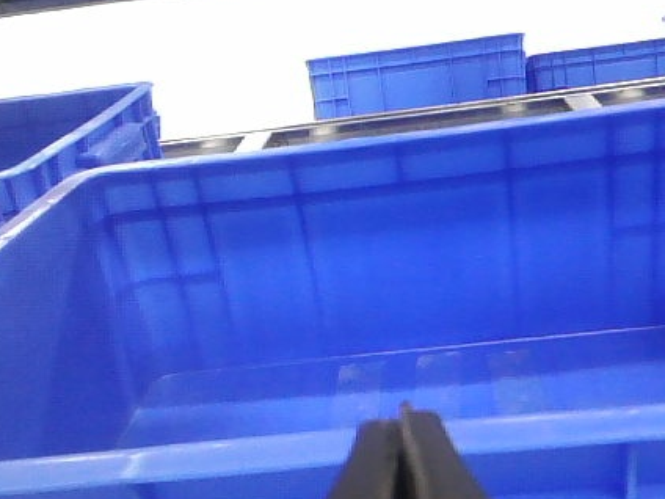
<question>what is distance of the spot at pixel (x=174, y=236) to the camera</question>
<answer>roughly 53.2 centimeters</answer>
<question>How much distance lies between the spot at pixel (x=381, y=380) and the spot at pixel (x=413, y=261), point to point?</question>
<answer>roughly 8.5 centimeters</answer>
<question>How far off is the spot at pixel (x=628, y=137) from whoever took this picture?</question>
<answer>roughly 47.8 centimeters</answer>
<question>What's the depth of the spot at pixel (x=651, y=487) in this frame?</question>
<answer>roughly 20.9 centimeters</answer>
